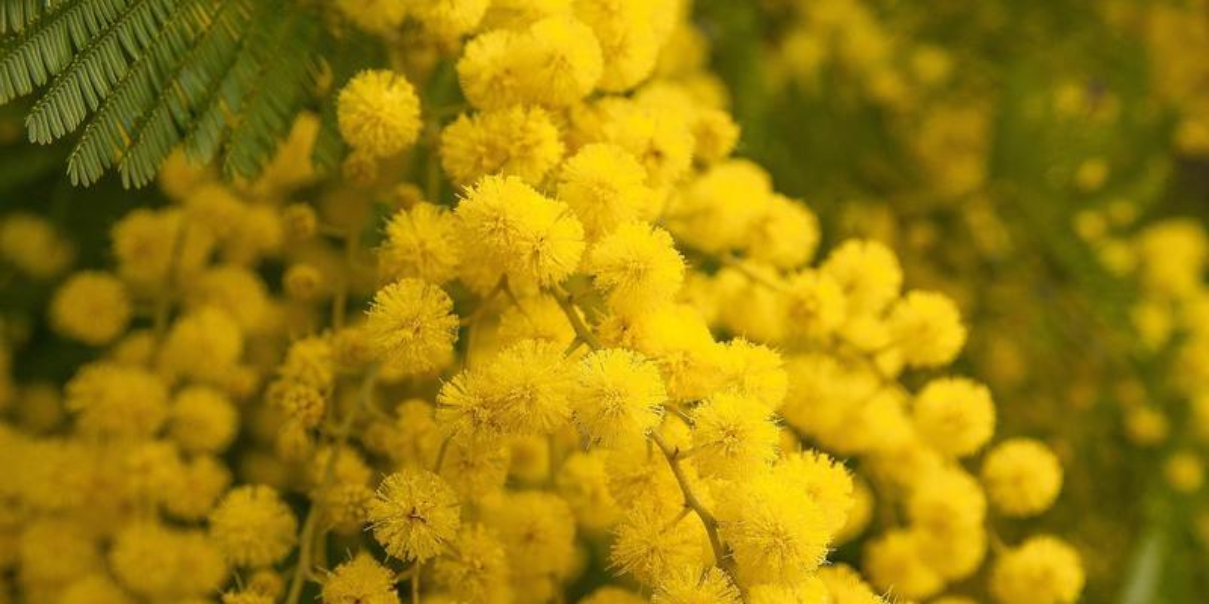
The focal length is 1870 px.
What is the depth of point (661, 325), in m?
0.228
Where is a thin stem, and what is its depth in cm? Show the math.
Position in the image: (695, 503)
Endpoints: (656, 432), (735, 576)
Apparent size = sqrt((735 - 656)^2 + (576 - 432)^2) = 164 px
Real size: about 1.9 cm
Distance = focal length * real size / apparent size = 1870 * 1.9 / 164 = 21.7 cm
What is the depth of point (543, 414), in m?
0.214
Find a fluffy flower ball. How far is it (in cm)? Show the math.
Position in the image: (411, 325)
Endpoints: (392, 284), (432, 367)
Apparent size = sqrt((432 - 392)^2 + (367 - 284)^2) = 92 px
Real size: about 1.1 cm
Distance = focal length * real size / apparent size = 1870 * 1.1 / 92 = 22.4 cm
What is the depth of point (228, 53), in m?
0.243
